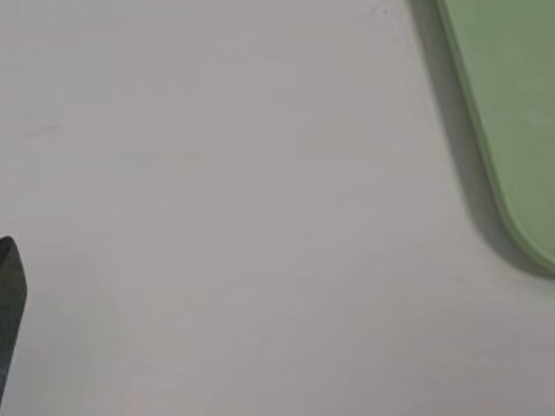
Q: In this picture, how far from the camera is the spot at pixel <373, 280>? (in centimeters) Number only.
A: 31.8
Q: Tell me the distance from the viewpoint to the spot at pixel <291, 178>. (in centimeters) Number only.
A: 32.6
Q: How far back from the lens is the spot at pixel <102, 346>? (in centimeters) Number only.
A: 30.0
Q: Find out if the spot at pixel <211, 312> is farther than 61 centimeters from the camera
A: no
Q: dist the spot at pixel <339, 53> to the spot at pixel <373, 280>? (in centimeters) Number only.
A: 8.5
Q: Is the separation between the spot at pixel <339, 53> and the camera under 18 centimeters?
A: no
